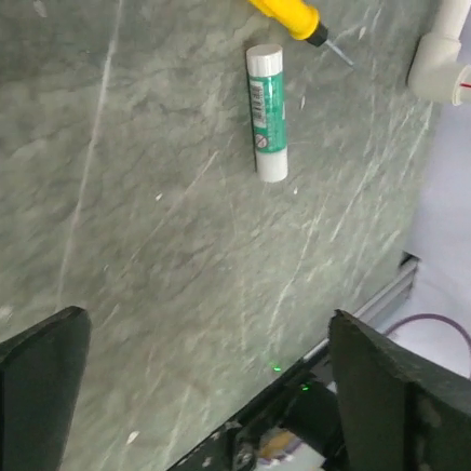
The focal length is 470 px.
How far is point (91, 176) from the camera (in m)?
0.222
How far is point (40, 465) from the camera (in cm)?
11.1
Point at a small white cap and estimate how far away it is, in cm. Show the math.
Pixel: (264, 54)
Endpoints: (246, 60), (282, 60)
Size in pixels = 282 - 246 = 36 px
Physical size ≈ 2.0 cm
Depth = focal length × physical size / size in pixels = 470 × 2.0 / 36 = 26.1 cm
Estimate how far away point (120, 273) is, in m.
0.261
